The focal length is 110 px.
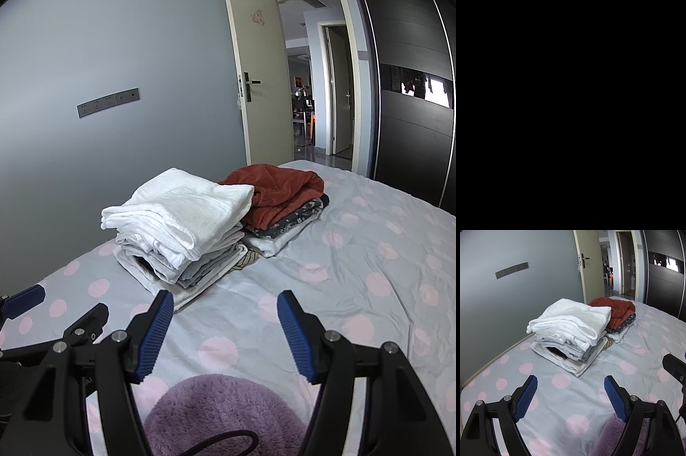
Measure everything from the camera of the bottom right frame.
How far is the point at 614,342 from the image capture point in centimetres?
50.5

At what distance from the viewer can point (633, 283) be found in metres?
2.88

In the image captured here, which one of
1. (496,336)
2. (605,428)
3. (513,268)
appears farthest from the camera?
(496,336)

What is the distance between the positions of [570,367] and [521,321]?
3.763ft

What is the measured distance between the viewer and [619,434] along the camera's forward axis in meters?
0.13

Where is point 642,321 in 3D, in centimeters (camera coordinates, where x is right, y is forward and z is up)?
(48.2, 62.2, 15.1)

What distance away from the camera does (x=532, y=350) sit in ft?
1.74

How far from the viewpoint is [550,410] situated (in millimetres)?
293

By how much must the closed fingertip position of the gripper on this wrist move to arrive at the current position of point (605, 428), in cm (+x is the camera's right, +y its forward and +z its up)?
(6.8, 2.4, -12.1)

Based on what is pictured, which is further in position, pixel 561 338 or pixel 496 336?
pixel 496 336

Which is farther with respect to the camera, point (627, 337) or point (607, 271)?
point (607, 271)

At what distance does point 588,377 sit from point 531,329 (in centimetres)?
27.9

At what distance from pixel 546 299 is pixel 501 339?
0.80 m

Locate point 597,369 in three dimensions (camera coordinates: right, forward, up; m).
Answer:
(0.095, 0.401, -0.101)

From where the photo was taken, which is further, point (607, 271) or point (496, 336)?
point (607, 271)

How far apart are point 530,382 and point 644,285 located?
80.31 inches

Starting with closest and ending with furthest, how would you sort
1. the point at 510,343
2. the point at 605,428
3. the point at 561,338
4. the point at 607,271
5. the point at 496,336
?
the point at 605,428 → the point at 561,338 → the point at 496,336 → the point at 510,343 → the point at 607,271

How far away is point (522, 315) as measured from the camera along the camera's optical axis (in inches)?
48.16

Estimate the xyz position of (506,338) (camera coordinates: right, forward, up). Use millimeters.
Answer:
(-858, 1201, 67)

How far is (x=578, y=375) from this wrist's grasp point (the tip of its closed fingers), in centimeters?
25.8

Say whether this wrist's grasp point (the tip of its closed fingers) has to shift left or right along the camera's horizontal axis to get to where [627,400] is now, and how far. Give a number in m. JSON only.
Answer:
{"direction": "right", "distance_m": 0.046}

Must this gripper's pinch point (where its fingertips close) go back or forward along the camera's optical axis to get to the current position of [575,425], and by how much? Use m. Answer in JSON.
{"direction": "forward", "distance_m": 0.121}

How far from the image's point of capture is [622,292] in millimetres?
2596

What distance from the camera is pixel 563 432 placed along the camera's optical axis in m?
0.23

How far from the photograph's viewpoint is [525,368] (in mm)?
441

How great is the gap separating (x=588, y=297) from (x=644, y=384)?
162.6cm

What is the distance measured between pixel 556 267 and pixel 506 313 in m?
0.89
